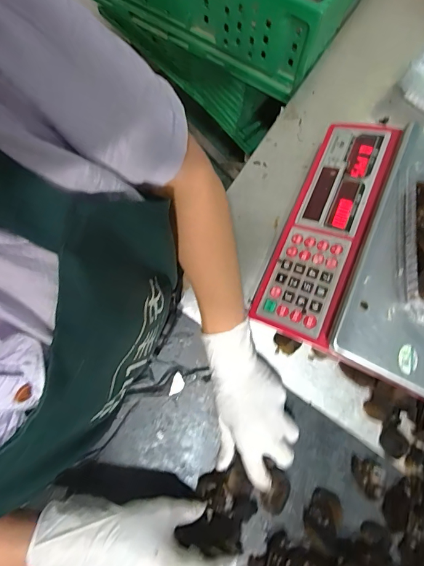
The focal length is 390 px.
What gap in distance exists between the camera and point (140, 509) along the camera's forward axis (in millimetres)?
425

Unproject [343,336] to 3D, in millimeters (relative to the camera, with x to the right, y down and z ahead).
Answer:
(135, 48, 412)

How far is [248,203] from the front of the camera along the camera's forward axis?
1.778ft

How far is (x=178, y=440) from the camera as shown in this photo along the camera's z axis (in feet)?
1.63

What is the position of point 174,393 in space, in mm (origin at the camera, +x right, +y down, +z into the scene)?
(-44, 121, 504)

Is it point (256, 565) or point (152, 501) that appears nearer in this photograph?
point (152, 501)

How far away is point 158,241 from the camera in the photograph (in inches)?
13.42

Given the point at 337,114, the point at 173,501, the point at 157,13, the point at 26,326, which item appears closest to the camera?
the point at 26,326

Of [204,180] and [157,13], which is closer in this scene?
[204,180]

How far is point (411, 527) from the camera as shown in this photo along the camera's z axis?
461 mm

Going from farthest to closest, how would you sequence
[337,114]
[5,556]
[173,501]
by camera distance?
[337,114] → [173,501] → [5,556]

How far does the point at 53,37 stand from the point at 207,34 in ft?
1.68

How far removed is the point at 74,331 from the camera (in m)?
0.24

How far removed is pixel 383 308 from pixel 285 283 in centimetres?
11.2

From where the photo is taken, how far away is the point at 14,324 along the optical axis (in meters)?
0.22

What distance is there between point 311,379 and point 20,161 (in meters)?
0.42

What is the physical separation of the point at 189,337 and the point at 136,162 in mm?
285

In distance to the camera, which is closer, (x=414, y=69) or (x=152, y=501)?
(x=152, y=501)

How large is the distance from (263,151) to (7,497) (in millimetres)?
466

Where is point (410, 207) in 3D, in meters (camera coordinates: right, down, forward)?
(0.215, -0.085, 0.405)

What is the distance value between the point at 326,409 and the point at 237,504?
0.14 m

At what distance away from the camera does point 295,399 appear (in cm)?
50.9

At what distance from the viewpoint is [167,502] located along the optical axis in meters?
0.44
